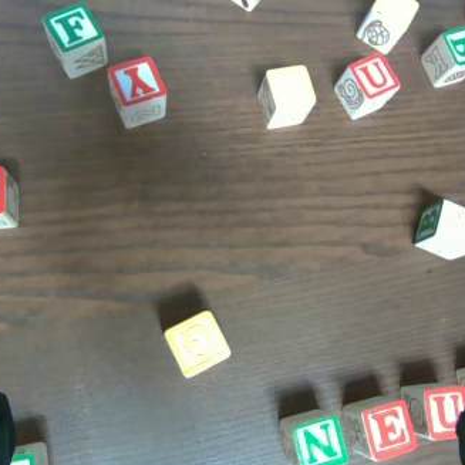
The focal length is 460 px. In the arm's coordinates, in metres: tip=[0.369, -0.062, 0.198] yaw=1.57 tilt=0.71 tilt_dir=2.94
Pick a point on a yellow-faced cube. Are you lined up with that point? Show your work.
Yellow-faced cube: pixel (195, 340)
Going straight down, the gripper lands at: (171, 385)
Error right in the image: about 0.011 m
Error up in the image: about 0.026 m
Image right, in the arm's axes = (cos(yaw), sin(yaw)) = (cos(1.57), sin(1.57)) = (0.001, 1.000)
Image up, in the arm's axes = (-sin(yaw), cos(yaw)) = (-1.000, 0.001)
Move = error right * image right + error up * image up = 0.011 * (0.001, 1.000) + 0.026 * (-1.000, 0.001) = (-0.026, 0.011) m
Target = tip + move = (0.369, -0.062) + (-0.026, 0.011) = (0.343, -0.051) m
Distance to move = sqrt((-0.026)^2 + 0.011^2) = 0.028 m
Lined up (within 0.02 m)? 0.028 >= 0.02, so no
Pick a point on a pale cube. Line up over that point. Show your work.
Pale cube: pixel (451, 222)
Going straight down, the gripper lands at: (171, 385)
Error right in the image: about 0.183 m
Error up in the image: about 0.109 m
Image right, in the arm's axes = (cos(yaw), sin(yaw)) = (cos(1.57), sin(1.57)) = (0.001, 1.000)
Image up, in the arm's axes = (-sin(yaw), cos(yaw)) = (-1.000, 0.001)
Move = error right * image right + error up * image up = 0.183 * (0.001, 1.000) + 0.109 * (-1.000, 0.001) = (-0.109, 0.183) m
Target = tip + move = (0.369, -0.062) + (-0.109, 0.183) = (0.260, 0.121) m
Distance to move = sqrt((-0.109)^2 + 0.183^2) = 0.213 m
Already lined up (within 0.02 m)? 0.213 >= 0.02, so no
